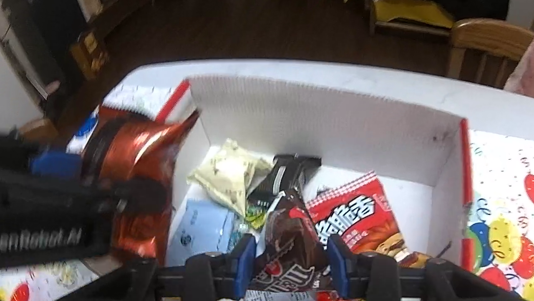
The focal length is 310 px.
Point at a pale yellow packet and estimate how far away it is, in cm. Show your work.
Location: (226, 174)
Edges: (214, 199), (244, 149)
Size in the image = √((244 − 214)² + (199 − 149)²) = 58 px
Actual size ≈ 5.9 cm
Distance from the camera = focal length × actual size / size in the image = 310 × 5.9 / 58 = 31.5 cm
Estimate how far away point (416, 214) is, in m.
0.303
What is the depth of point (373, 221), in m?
0.239
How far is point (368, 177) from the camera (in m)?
0.282
